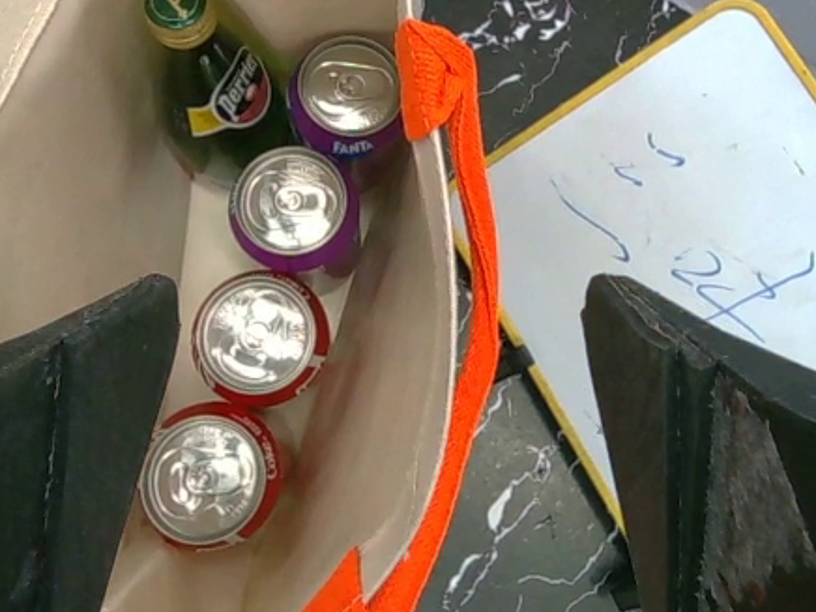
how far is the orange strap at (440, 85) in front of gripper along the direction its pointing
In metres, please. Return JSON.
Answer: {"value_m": 0.090}
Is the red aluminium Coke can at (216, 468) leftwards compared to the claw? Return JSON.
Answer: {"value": true}
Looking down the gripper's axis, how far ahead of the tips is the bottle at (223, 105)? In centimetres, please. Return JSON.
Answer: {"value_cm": 18.4}
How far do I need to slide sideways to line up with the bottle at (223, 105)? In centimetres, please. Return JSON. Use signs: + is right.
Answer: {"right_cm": -8.5}
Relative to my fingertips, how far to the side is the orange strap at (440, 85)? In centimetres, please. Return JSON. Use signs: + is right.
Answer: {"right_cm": 1.5}
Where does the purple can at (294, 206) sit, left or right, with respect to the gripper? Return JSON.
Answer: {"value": "left"}
